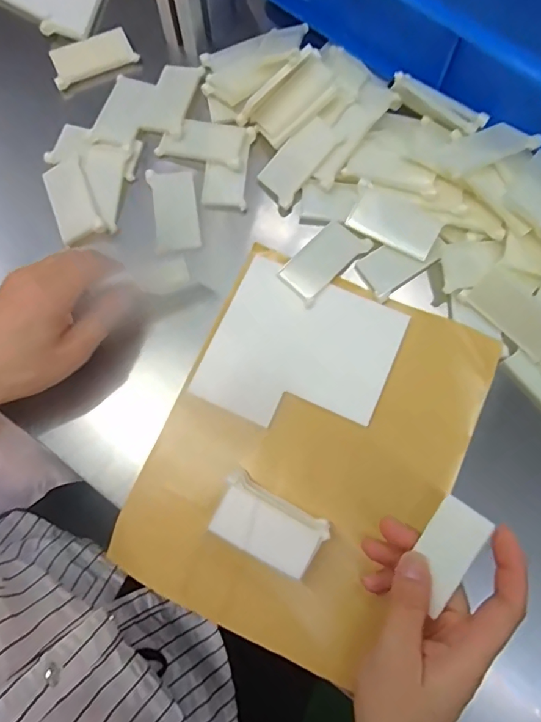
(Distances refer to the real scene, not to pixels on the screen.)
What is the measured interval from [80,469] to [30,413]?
56 millimetres

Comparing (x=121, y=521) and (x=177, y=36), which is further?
(x=177, y=36)

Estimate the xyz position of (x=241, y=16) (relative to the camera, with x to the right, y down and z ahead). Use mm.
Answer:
(-27, -323, 446)

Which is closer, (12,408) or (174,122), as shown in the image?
(12,408)

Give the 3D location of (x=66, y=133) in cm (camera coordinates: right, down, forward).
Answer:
(-17.4, -19.4, 40.6)

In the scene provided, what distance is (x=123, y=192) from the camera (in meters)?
0.40

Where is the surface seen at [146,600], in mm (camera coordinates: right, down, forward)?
(-103, 199, 397)

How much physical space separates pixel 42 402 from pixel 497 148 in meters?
0.40

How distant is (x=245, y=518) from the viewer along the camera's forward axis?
0.31 metres

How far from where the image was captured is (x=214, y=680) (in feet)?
1.31

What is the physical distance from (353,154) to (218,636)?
43.1cm

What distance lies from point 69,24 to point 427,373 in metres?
0.45

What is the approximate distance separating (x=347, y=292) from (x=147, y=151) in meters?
0.21

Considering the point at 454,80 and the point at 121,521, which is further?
the point at 454,80

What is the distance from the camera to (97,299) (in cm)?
33.5

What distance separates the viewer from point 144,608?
0.39 meters

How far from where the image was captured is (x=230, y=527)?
30.9cm

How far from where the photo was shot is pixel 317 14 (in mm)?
432

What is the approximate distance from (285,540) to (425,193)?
0.28 metres

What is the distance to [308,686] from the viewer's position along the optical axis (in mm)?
469

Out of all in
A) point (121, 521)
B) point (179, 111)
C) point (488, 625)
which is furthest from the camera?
point (179, 111)

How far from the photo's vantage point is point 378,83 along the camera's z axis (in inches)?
16.24

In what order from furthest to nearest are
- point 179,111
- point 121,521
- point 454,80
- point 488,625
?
point 179,111 → point 454,80 → point 121,521 → point 488,625
